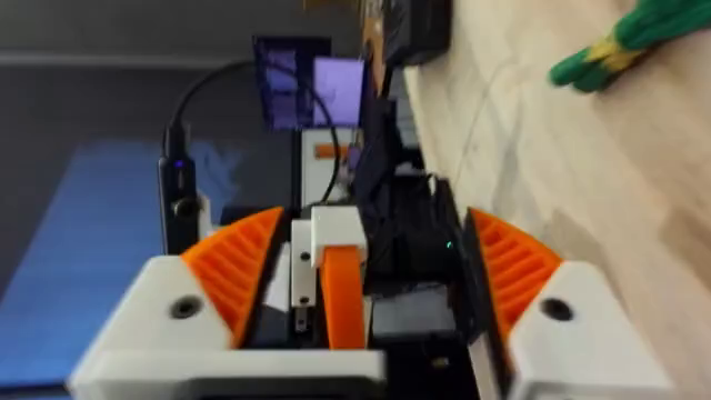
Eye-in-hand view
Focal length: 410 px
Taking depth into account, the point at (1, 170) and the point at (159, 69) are 102.2 cm apart.
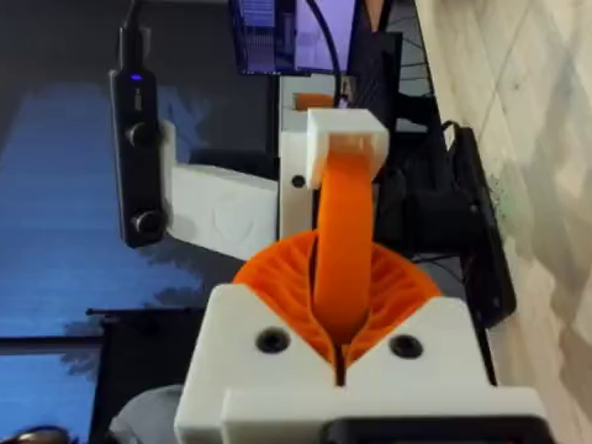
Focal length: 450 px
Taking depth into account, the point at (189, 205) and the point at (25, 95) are 247.1 cm apart.
